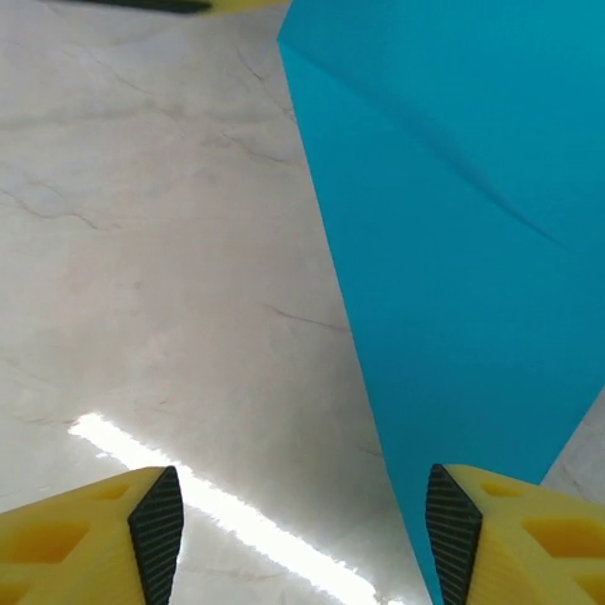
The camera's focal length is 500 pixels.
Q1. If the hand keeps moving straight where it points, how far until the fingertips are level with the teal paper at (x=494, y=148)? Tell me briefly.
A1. It's 8.9 cm.

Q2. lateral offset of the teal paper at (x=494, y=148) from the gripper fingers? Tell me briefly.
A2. Approximately 5.9 cm right.

